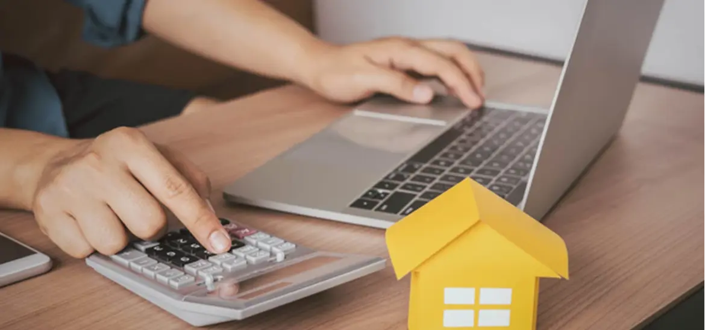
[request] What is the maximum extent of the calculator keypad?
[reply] around 12.7 centimetres
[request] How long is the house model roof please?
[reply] around 11.1 centimetres
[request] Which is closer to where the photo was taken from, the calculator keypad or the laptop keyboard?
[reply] the calculator keypad
